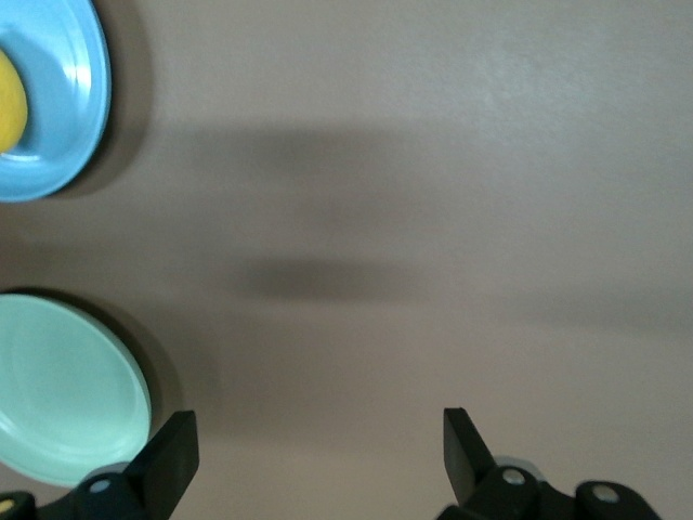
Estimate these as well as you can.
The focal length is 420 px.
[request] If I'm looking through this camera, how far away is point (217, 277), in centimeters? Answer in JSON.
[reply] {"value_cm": 33.9}
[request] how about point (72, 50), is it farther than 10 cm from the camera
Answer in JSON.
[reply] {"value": true}
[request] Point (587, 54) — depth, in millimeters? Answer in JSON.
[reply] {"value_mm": 255}
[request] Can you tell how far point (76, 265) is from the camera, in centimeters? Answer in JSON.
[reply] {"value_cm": 35.3}
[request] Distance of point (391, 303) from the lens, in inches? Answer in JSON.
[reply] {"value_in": 12.8}
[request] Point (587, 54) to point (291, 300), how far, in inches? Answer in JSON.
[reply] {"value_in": 10.3}
